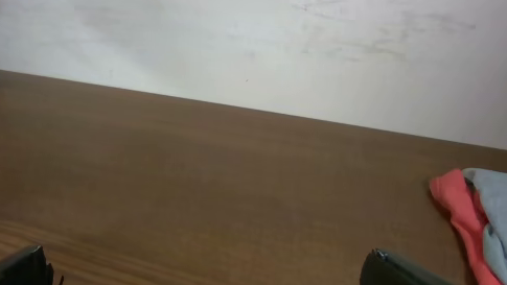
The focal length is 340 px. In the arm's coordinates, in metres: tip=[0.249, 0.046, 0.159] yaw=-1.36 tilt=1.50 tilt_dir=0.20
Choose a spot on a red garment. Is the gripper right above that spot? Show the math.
Red garment: pixel (457, 213)
Going straight down, the gripper lands: below the image
Gap right in the image ≈ 0.288 m
Gap up in the image ≈ 0.221 m
Image right, in the arm's axes = (cos(yaw), sin(yaw)) = (cos(-1.36), sin(-1.36)) = (0.209, -0.978)
Image up, in the arm's axes = (-sin(yaw), cos(yaw)) = (0.978, 0.209)
Move = gap right × image right + gap up × image up = 0.288 × (0.209, -0.978) + 0.221 × (0.978, 0.209) = (0.276, -0.235) m
New position = tip + move = (0.249, 0.046) + (0.276, -0.235) = (0.525, -0.189) m
Distance to move = √(0.276² + (-0.235)²) = 0.362 m
Lined up (within 0.02 m)? 0.362 ≥ 0.02, so no
